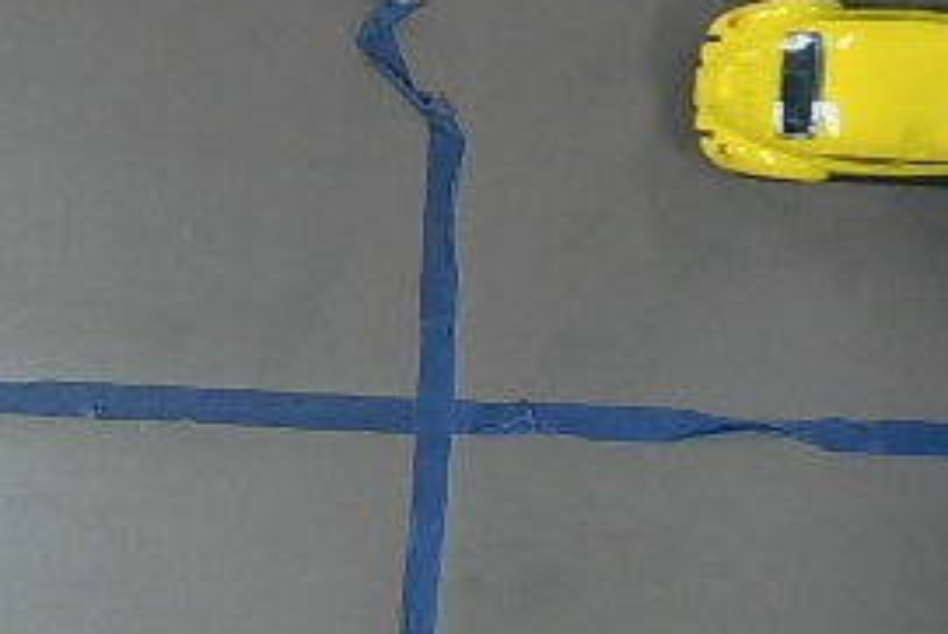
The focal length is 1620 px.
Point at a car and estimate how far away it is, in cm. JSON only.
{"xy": [816, 89], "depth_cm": 41.8}
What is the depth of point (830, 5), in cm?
42.6
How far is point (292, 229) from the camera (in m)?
0.445
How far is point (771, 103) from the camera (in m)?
0.421
